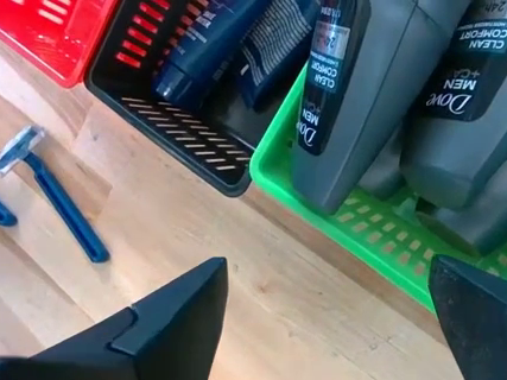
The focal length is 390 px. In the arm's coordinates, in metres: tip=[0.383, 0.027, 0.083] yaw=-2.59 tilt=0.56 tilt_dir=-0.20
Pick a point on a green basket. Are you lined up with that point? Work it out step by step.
Green basket: pixel (422, 254)
Where the gripper would land: (368, 267)
Error right in the picture ≈ 0.015 m
Error up in the picture ≈ 0.003 m
Picture right, in the arm's axes = (cos(yaw), sin(yaw)) = (cos(-2.59), sin(-2.59)) = (-0.852, -0.524)
Picture up, in the arm's axes = (-sin(yaw), cos(yaw)) = (0.524, -0.852)
Move = error right · picture right + error up · picture up = 0.015 · (-0.852, -0.524) + 0.003 · (0.524, -0.852) = (-0.011, -0.010) m
New position = tip + move = (0.383, 0.027) + (-0.011, -0.010) = (0.372, 0.017) m
Distance to move = √((-0.011)² + (-0.010)²) = 0.015 m
Lined up (within 0.02 m)? 0.015 < 0.02, so yes
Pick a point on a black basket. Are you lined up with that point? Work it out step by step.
Black basket: pixel (178, 137)
Where the gripper would land: (368, 267)
Error right in the picture ≈ -0.095 m
Error up in the picture ≈ 0.057 m
Picture right, in the arm's axes = (cos(yaw), sin(yaw)) = (cos(-2.59), sin(-2.59)) = (-0.852, -0.524)
Picture up, in the arm's axes = (-sin(yaw), cos(yaw)) = (0.524, -0.852)
Move = error right · picture right + error up · picture up = -0.095 · (-0.852, -0.524) + 0.057 · (0.524, -0.852) = (0.111, 0.001) m
New position = tip + move = (0.383, 0.027) + (0.111, 0.001) = (0.494, 0.028) m
Distance to move = √(0.111² + 0.001²) = 0.111 m
Lined up (within 0.02 m)? 0.111 ≥ 0.02, so no
